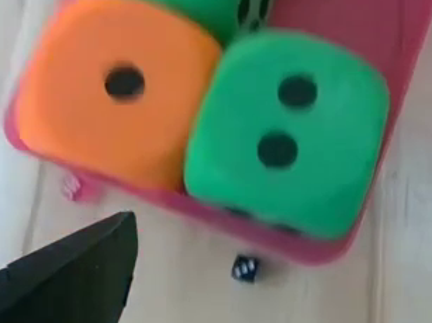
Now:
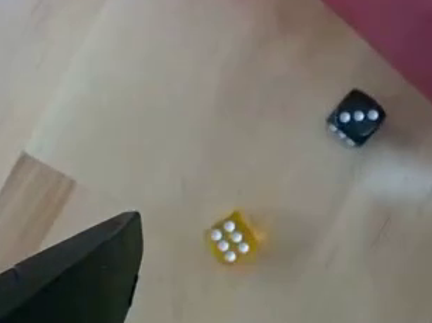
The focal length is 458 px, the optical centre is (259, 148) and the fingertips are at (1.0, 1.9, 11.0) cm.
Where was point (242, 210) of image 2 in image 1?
out of view
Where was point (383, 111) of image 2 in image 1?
[255, 261]
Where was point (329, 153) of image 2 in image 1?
[240, 293]
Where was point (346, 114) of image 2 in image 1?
[238, 270]
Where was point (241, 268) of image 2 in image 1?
out of view
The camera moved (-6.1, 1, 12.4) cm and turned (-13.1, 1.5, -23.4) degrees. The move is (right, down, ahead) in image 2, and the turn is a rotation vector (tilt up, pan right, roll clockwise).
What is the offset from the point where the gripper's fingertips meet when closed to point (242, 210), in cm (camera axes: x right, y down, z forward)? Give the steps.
In image 1: out of view, so can't triangulate
Depth by eye: about 15.2 cm
Right of the camera = (x - centre x) * depth / focal length = (242 - 259) * 15.2 / 458 = -0.6 cm
Down from the camera = (y - centre y) * depth / focal length = (210 - 148) * 15.2 / 458 = 2.1 cm
Offset = (right, down, depth) - fingertips = (-0.6, 2.1, 15.2) - (1.0, 1.9, 11.0) = (-1.6, 0.2, 4.2) cm
If I closed now, would that point be between the fingertips? no
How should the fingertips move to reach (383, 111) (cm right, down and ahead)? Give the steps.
In image 1: (255, 261)
Lens distortion: small
Corrected for the turn = (255, 261) rotated by (13.1, -1.5, 23.4) degrees = (221, 144)
Parallax in x = 221 - 383 = -162 px
Pixels from centre = 221 - 259 = -38 px
Depth = (focal length * move right - pixels from centre * move ahead) / parallax = (458 * (-6.1) - (-38) * 12.4) / (-162) = (-2793.8 - (-471.2)) / (-162) = -2322.6 / (-162) = 14.3 cm
Right of the camera = (x - centre x) * depth / focal length = (383 - 259) * 14.3 / 458 = 3.9 cm
Down from the camera = (y - centre y) * depth / focal length = (111 - 148) * 14.3 / 458 = -1.2 cm
Offset = (right, down, depth) - fingertips = (3.9, -1.2, 14.3) - (1.0, 1.9, 11.0) = (2.9, -3.1, 3.3) cm
If I closed now, would that point be between the fingertips? no
